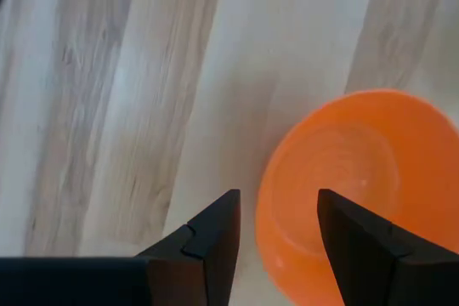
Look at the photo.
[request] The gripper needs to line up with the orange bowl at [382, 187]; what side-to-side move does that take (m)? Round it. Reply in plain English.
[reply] The side offset from the fingertips to the orange bowl at [382, 187] works out to 0.07m right.
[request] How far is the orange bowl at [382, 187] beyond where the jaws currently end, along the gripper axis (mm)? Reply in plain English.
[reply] Along the tool axis, the orange bowl at [382, 187] sits beyond the tool tip by 62mm.
